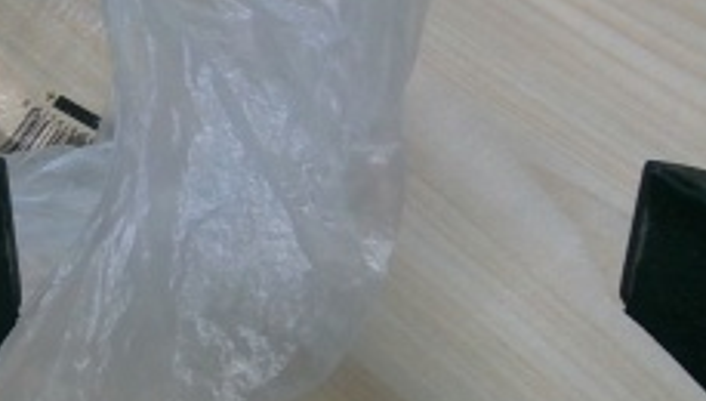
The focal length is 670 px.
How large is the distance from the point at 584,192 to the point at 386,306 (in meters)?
0.061

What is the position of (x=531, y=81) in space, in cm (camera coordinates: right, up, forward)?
(4.9, 3.4, 19.4)

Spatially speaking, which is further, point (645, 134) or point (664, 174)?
point (645, 134)

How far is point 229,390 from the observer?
0.165 metres

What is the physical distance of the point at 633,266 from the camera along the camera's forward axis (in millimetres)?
103

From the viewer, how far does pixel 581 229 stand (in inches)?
7.22

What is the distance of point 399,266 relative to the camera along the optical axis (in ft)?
0.584

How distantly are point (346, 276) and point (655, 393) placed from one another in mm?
77

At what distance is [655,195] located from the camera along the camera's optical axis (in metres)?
0.096

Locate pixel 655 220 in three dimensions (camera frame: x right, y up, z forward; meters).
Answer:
(0.040, -0.002, 0.097)

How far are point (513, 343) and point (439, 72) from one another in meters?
0.075

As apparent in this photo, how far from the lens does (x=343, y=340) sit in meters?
0.171

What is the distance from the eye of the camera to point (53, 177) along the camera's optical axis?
163 mm

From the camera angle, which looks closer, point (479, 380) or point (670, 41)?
point (479, 380)

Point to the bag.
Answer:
[226, 158]

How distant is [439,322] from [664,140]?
79mm

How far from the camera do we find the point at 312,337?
0.169 meters

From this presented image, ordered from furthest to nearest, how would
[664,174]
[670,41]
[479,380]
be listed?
[670,41], [479,380], [664,174]
